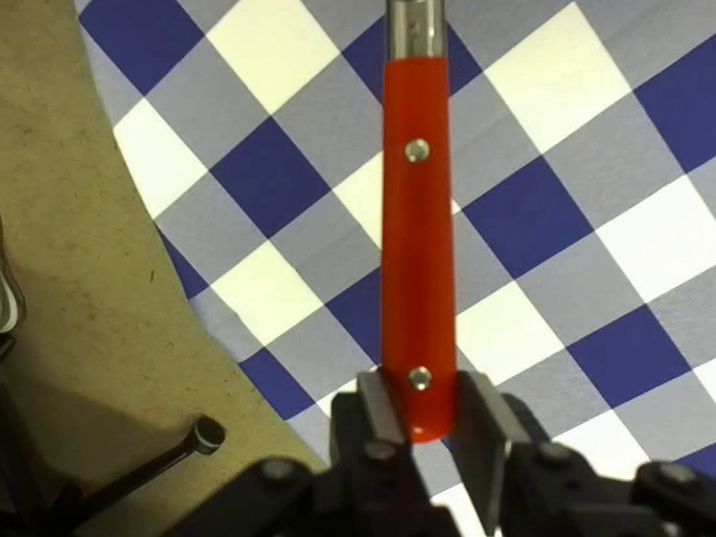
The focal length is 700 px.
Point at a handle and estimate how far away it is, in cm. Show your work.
Position in the image: (417, 226)
Endpoints: (418, 56), (418, 441)
Size in pixels = 441 − 56 = 385 px
Actual size ≈ 9.0 cm
Depth = focal length × actual size / size in pixels = 700 × 9.0 / 385 = 16.4 cm
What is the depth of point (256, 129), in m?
0.33
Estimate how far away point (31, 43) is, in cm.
110.9
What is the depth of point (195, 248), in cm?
36.1
